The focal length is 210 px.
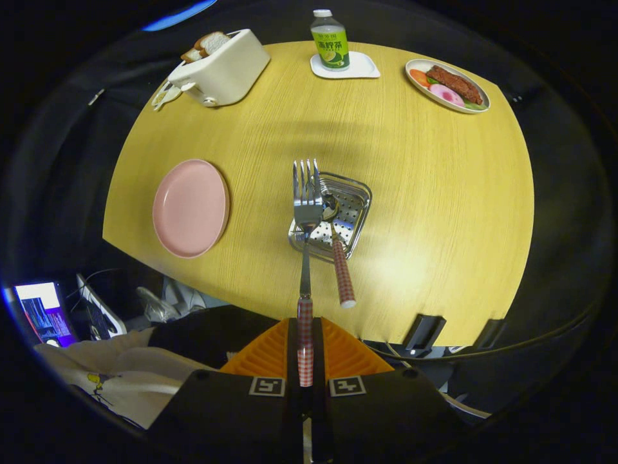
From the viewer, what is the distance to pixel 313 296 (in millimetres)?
323

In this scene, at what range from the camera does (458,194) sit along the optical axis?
0.282 meters

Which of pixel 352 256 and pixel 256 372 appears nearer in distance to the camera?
pixel 256 372

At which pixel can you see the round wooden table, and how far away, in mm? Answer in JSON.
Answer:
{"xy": [438, 213], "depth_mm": 288}

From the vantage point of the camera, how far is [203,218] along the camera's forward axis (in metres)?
0.363

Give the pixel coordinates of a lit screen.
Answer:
(42, 312)

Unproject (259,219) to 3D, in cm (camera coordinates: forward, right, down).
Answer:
(34.4, -8.2, -2.4)

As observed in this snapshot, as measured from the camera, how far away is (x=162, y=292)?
1321 millimetres

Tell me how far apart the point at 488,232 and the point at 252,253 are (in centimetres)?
41.5

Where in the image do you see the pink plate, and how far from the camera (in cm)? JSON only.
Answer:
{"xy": [190, 207], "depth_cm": 37.0}

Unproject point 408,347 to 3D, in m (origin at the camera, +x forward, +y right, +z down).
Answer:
(0.279, 0.171, 0.222)

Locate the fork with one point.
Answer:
[306,213]

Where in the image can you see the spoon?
(337, 248)

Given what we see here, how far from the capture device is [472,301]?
0.874 feet

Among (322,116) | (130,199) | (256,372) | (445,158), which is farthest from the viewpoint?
(130,199)

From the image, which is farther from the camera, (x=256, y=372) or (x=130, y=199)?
(x=130, y=199)

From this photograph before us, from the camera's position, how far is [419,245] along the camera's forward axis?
0.956 feet

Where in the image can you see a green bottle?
(331, 40)

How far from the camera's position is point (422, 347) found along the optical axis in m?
0.276

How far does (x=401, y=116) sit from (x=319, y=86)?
0.598ft

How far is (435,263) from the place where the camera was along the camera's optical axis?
0.285m

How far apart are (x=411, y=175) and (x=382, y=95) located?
20.6cm

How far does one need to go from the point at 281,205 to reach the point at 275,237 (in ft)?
0.199
